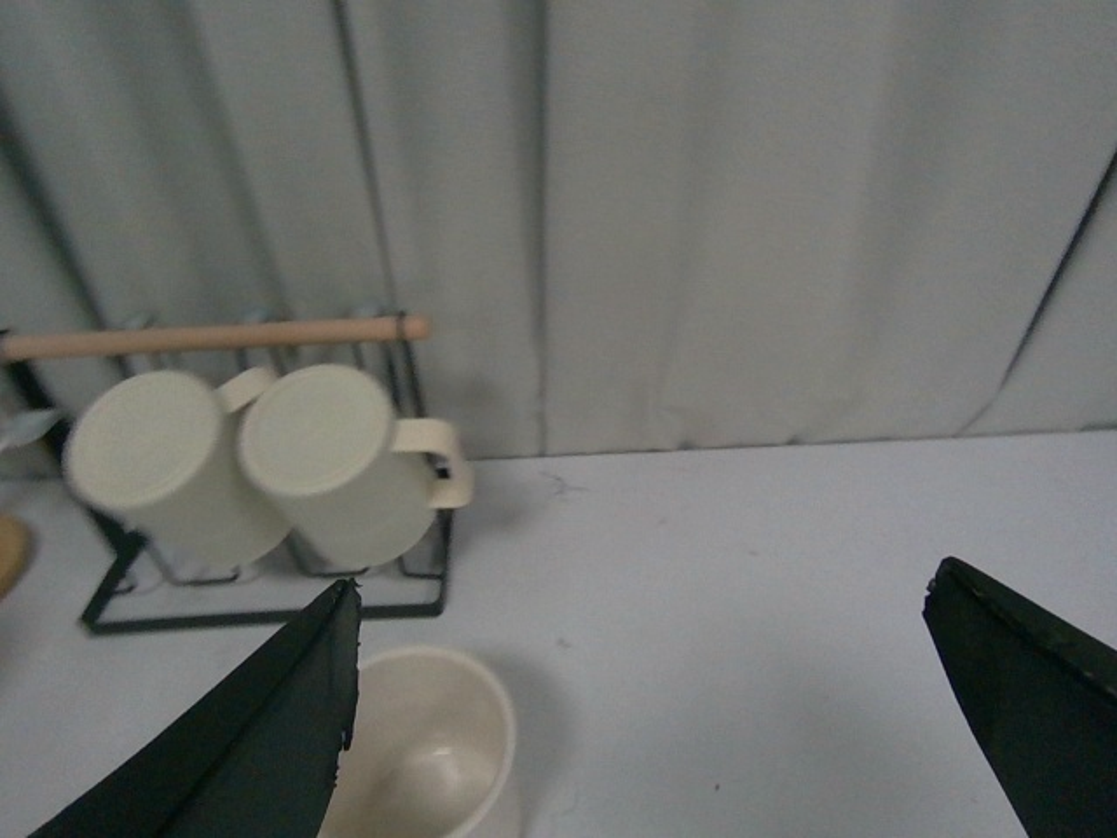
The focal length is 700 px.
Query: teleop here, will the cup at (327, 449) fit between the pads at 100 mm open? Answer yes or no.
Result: Yes
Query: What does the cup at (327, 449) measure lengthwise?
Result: Roughly 115 mm
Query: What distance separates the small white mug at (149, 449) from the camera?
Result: Roughly 330 mm
